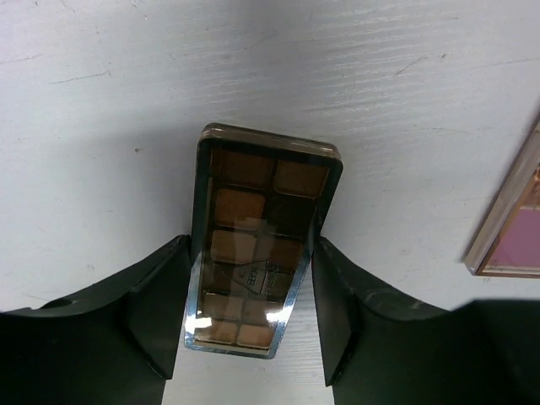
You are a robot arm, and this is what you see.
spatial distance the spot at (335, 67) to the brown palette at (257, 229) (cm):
6.7
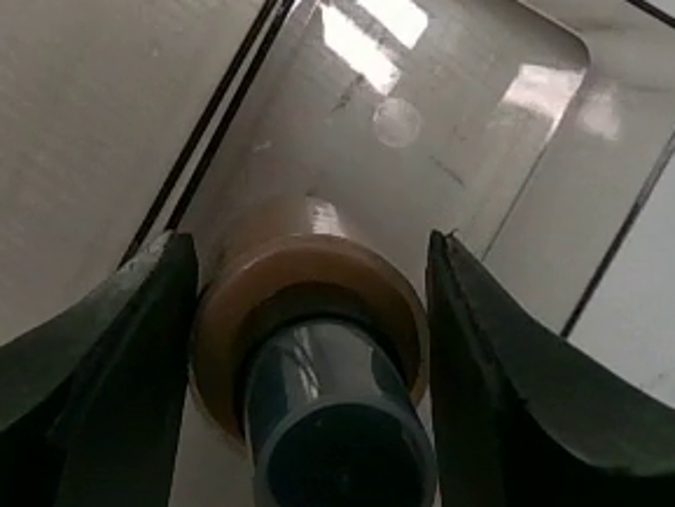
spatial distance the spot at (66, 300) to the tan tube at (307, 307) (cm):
10.7
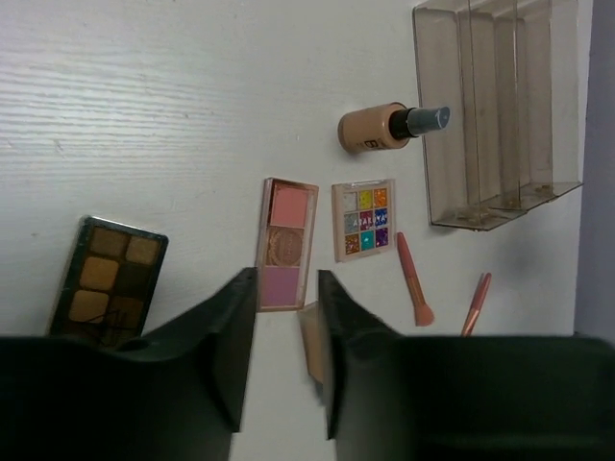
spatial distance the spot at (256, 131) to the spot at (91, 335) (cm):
17.8
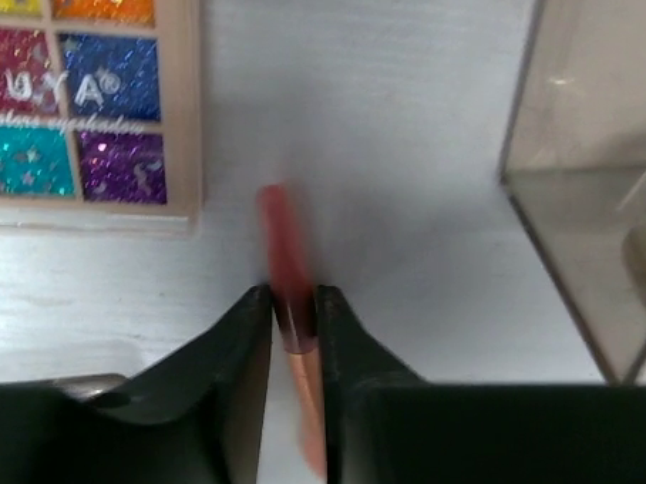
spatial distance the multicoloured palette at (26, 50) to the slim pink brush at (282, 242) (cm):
6.7
